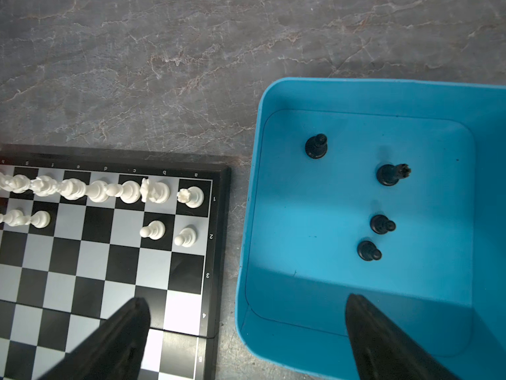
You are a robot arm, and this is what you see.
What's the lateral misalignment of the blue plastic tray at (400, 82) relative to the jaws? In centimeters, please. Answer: Right: 10.6 cm.
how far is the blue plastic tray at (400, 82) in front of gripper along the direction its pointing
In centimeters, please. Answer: ~9.9 cm.
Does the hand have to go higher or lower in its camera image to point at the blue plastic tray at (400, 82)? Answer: Up.
